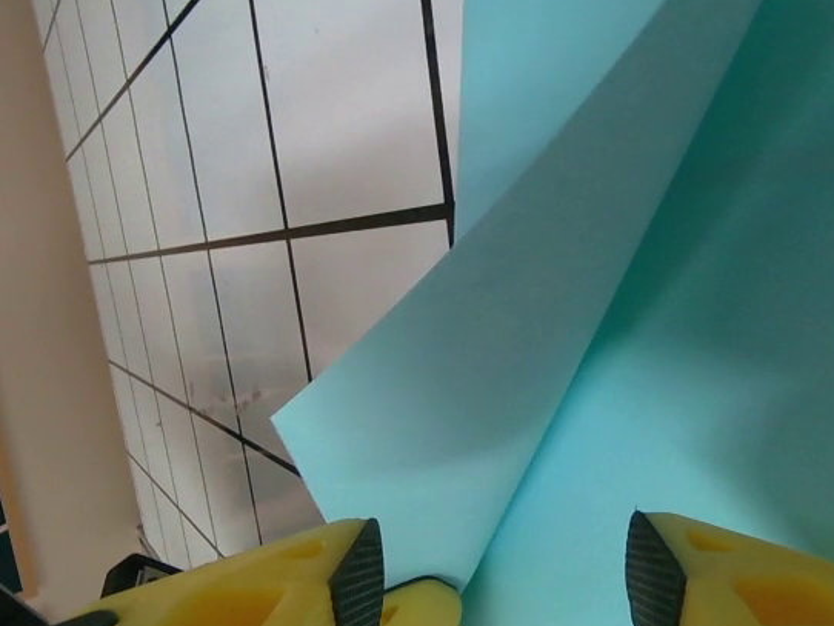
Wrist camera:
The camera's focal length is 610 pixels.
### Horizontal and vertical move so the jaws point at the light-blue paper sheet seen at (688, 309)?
Right 3.1 cm, up 2.8 cm

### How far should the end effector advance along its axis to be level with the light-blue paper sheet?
2.6 cm

